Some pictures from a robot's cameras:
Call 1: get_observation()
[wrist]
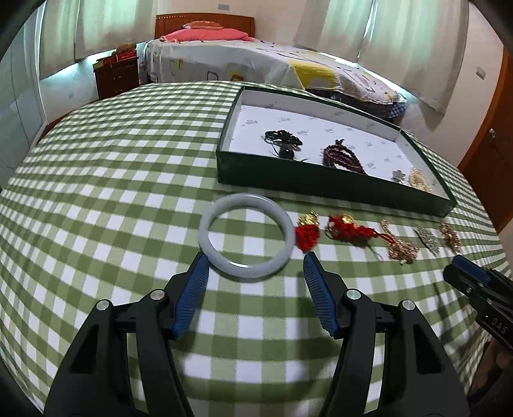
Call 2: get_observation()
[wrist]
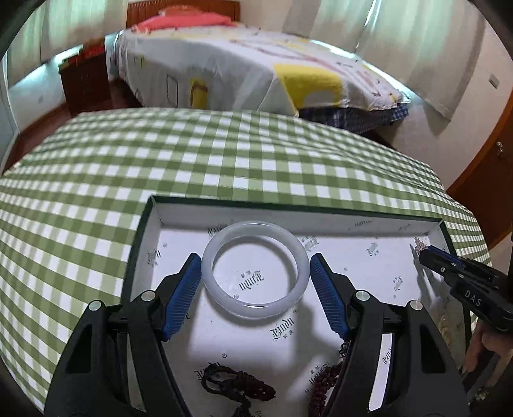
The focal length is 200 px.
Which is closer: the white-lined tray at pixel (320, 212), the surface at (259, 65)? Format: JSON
{"value": "white-lined tray at pixel (320, 212)"}

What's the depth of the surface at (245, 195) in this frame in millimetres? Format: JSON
{"value_mm": 182}

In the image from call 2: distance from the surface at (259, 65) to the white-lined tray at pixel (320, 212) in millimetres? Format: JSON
{"value_mm": 285}

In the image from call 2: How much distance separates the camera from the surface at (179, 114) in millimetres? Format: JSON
{"value_mm": 254}

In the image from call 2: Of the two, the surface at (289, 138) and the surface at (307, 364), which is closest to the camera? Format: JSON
{"value": "surface at (307, 364)"}

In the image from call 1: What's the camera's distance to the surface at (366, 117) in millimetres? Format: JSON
{"value_mm": 305}

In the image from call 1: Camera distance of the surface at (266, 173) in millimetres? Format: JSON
{"value_mm": 162}

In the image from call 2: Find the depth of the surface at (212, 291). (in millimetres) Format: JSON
{"value_mm": 108}

